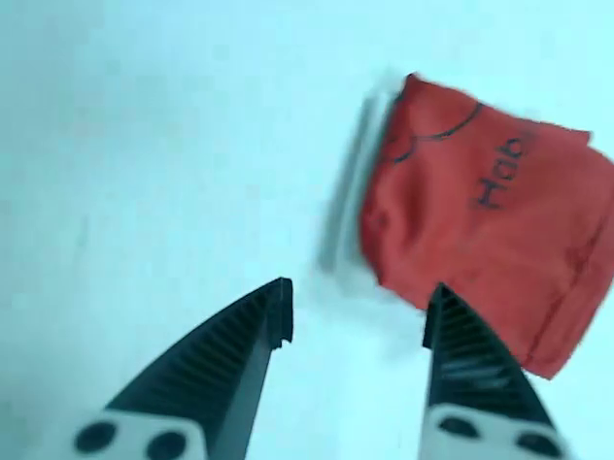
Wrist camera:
In camera coordinates, the red shirt at 483,211 has a depth of 0.271 m.
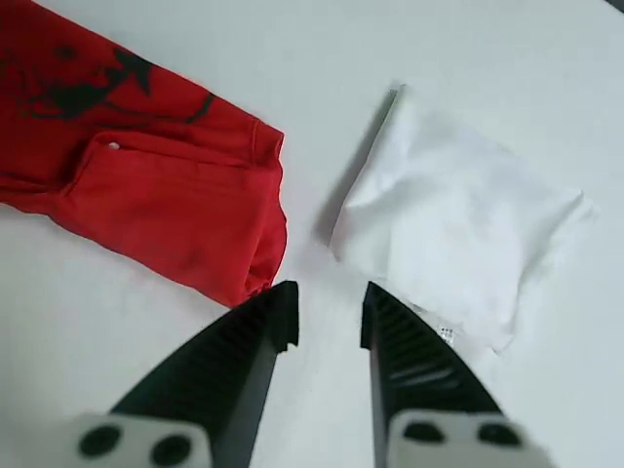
In camera coordinates, the white shirt at 458,235 has a depth of 0.310 m.
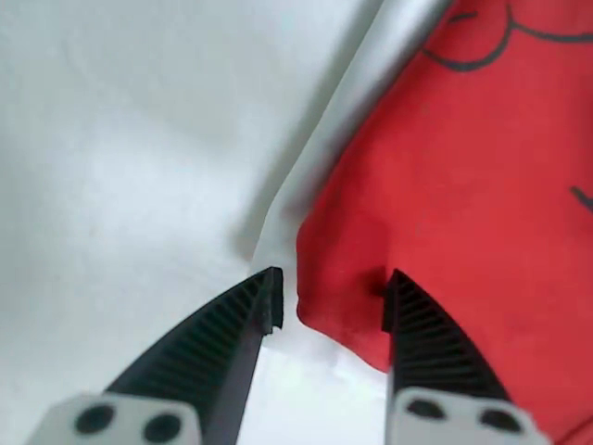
In camera coordinates, the folded red shirt at 463,167 has a depth of 0.135 m.
